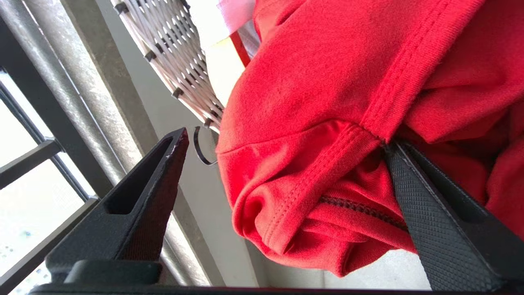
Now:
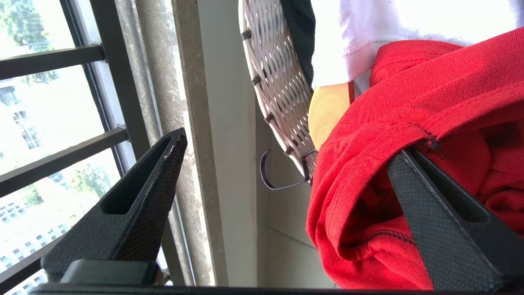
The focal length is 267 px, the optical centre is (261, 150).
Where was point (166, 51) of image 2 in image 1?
[71, 47]
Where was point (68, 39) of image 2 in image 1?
out of view
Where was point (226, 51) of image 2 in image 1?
hidden
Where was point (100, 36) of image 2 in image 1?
out of view
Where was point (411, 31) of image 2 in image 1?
out of view
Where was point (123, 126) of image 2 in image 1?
[51, 138]
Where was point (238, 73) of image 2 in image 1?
hidden
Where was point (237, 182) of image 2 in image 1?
[199, 167]
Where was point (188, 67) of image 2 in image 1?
[102, 60]
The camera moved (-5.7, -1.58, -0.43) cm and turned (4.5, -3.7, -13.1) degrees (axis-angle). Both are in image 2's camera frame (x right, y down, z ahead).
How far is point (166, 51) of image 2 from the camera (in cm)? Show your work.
In image 1: (71, 47)
Lens distortion: small
With the camera's turn undone = (71, 47) rotated by (-4.5, 3.7, 13.1) degrees = (125, 38)
Disparity in x = 125 - 166 = -41 px
Pixels from centre = 125 - 261 = -136 px
Depth = (focal length · move right - pixels from centre · move ahead) / disparity = (267 · (-5.7) - (-136) · (-0.43)) / (-41) = (-1521.9 - 58.48) / (-41) = -1580.38 / (-41) = 38.5 cm
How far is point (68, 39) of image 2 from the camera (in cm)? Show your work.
In image 1: out of view, so can't triangulate
Estimated depth ≈ 36.2 cm
